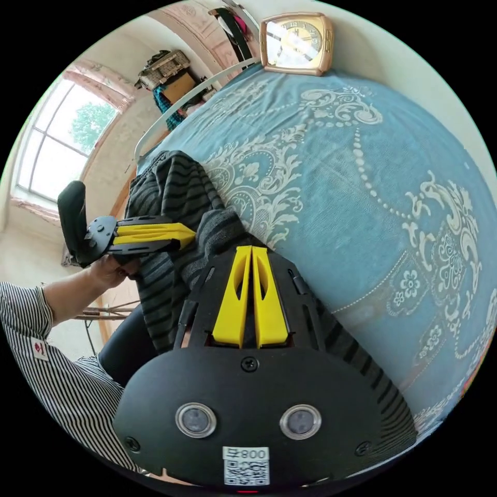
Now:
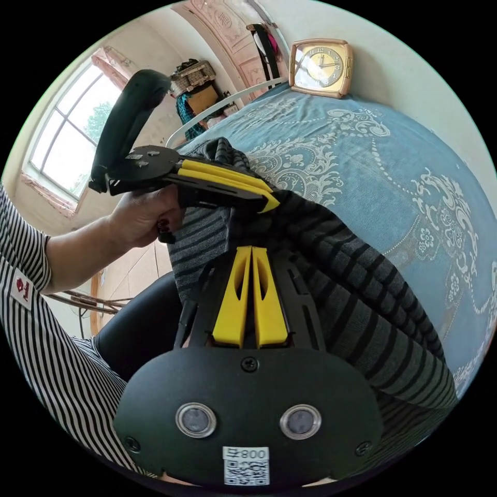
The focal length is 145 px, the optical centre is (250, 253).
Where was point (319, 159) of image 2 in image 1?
[277, 168]
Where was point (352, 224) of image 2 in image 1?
[303, 270]
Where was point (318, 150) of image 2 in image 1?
[279, 154]
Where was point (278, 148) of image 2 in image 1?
[234, 154]
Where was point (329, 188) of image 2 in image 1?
[283, 216]
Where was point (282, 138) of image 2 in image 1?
[241, 138]
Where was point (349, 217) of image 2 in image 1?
[301, 260]
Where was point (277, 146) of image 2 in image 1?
[232, 152]
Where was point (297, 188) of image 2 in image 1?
[245, 216]
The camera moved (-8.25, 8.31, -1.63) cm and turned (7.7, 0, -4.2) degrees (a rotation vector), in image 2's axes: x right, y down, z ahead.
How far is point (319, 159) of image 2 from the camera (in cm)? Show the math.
Same point in image 1: (277, 168)
Lens distortion: too large to triangulate
Depth ≈ 22.5 cm
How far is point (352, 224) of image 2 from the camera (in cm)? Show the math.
Same point in image 1: (303, 270)
Lens distortion: too large to triangulate
Depth ≈ 16.9 cm
